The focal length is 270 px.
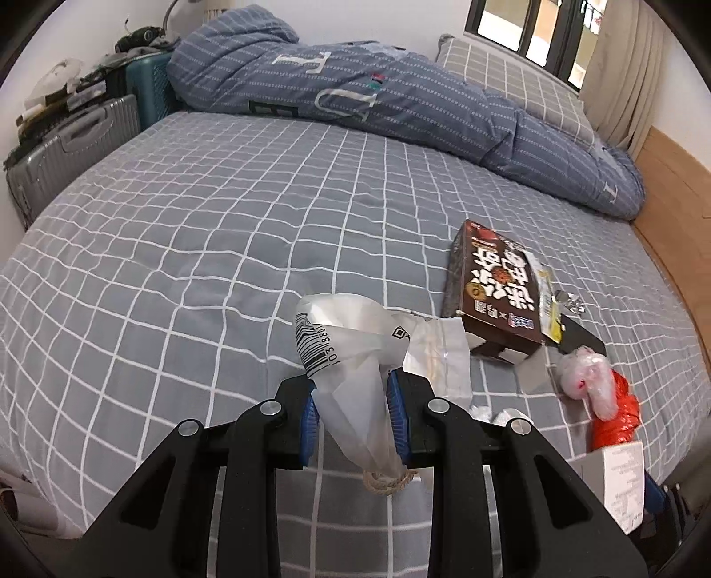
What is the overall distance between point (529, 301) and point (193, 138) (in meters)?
0.714

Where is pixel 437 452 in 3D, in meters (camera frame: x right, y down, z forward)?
(0.023, 0.044, 0.063)

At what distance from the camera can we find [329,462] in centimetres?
15.1

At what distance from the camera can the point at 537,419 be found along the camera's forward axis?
7.77 inches

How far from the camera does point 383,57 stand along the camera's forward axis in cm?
51.7

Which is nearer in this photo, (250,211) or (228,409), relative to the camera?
(228,409)

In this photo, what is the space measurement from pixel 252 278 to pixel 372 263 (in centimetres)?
12.3

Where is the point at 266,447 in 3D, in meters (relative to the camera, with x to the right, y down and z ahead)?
(-0.023, 0.041, 0.062)

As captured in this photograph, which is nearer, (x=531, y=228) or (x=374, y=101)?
(x=531, y=228)

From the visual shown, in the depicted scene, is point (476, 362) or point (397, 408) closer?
point (397, 408)

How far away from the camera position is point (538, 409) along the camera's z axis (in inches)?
8.05

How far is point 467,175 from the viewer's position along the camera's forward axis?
0.576 meters

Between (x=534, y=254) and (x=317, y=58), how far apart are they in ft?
2.264

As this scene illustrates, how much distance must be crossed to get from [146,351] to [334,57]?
751mm

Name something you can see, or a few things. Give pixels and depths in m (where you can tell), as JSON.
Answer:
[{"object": "pillow", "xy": [510, 76]}, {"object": "grey checked bed sheet", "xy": [200, 249], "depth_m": 0.261}, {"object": "clear plastic bag", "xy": [337, 338]}, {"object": "folded blue quilt", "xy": [355, 89], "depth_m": 0.549}, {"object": "wooden headboard", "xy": [675, 200]}]

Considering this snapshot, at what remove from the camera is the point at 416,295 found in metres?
0.270

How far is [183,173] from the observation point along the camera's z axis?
1.225 feet

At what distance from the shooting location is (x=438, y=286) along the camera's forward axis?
0.286 m
